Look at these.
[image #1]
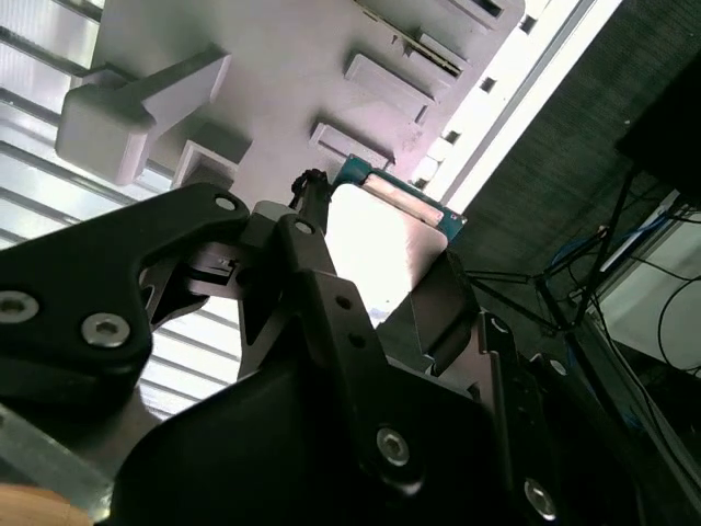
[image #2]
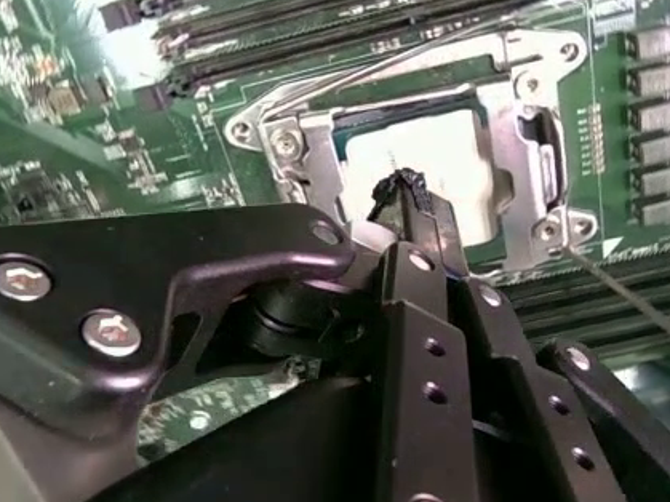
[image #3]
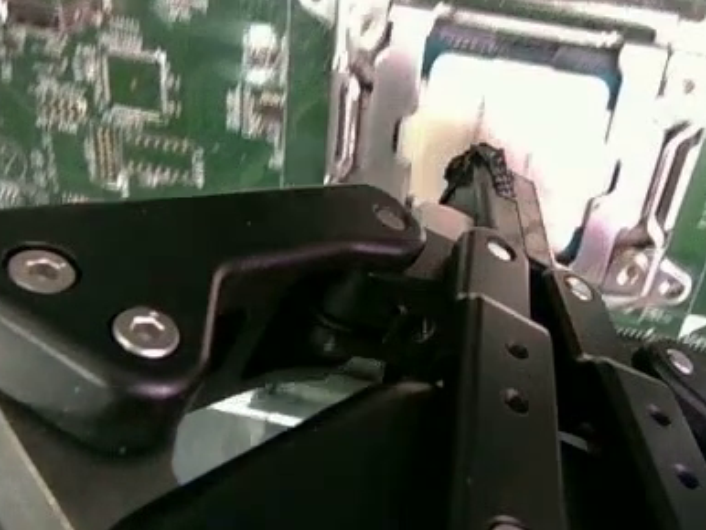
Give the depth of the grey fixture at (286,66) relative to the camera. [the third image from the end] 27.2 centimetres
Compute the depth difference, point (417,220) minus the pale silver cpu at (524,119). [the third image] -2.8 centimetres
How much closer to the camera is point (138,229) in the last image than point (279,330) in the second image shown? 2.4 centimetres
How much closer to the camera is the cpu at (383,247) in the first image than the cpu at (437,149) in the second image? 3.1 centimetres
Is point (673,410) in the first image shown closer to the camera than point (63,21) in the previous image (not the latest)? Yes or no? No
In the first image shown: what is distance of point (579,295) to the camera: 132.6 centimetres
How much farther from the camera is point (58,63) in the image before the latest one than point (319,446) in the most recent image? 9.9 centimetres
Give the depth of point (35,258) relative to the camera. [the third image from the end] 7.0 centimetres
